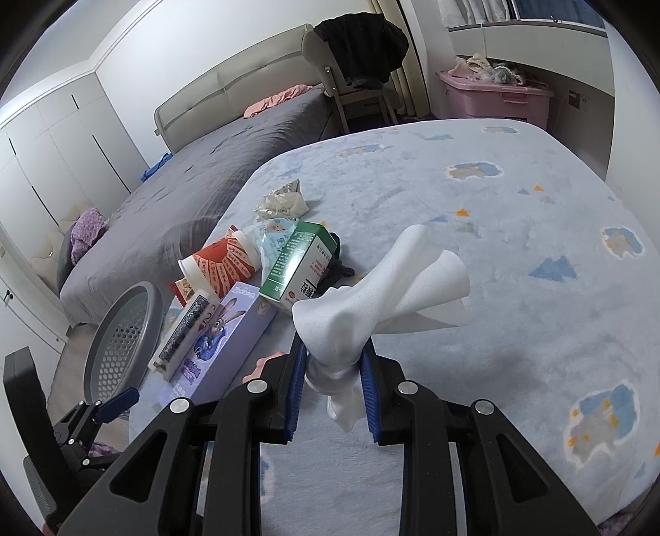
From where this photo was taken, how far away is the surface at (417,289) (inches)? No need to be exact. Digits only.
4
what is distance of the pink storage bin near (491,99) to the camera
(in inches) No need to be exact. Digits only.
27
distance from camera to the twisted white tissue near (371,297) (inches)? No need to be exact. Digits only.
4
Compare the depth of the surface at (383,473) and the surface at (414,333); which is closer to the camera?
surface at (383,473)
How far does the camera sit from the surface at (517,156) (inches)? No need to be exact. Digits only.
11
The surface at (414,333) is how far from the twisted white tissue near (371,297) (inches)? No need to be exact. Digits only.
4
